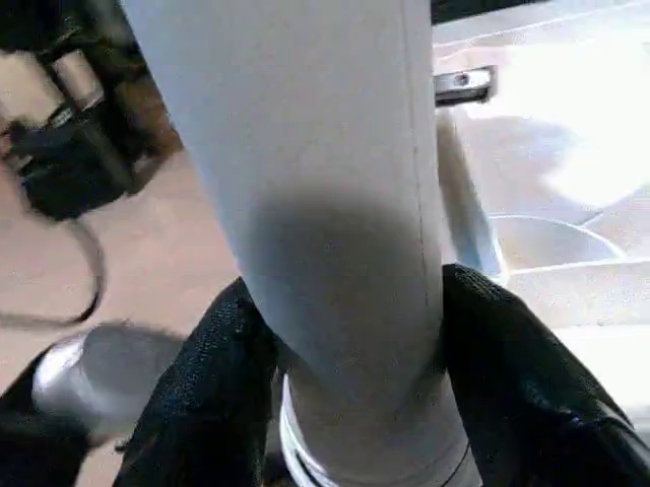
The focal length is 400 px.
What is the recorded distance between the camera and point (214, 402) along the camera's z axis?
6.8 cm

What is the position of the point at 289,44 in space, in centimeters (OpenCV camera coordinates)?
(-0.4, -2.6, 5.1)

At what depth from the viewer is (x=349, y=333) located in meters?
0.08

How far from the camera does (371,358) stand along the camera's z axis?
0.08 metres

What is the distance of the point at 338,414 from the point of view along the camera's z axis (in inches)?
3.71

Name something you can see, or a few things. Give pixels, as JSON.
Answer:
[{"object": "leg", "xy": [325, 184]}]

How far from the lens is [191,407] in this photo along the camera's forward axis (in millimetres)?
66

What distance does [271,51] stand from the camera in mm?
51

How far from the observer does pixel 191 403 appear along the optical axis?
6.7cm

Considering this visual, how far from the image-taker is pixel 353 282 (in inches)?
2.81
